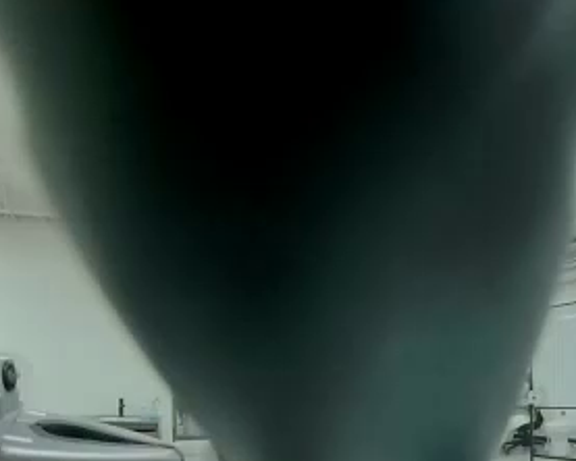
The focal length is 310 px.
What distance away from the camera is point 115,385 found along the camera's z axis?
286.7cm

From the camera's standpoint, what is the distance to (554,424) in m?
2.224

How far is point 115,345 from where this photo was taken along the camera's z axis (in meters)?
3.065

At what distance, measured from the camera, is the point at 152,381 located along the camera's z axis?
118.57 inches
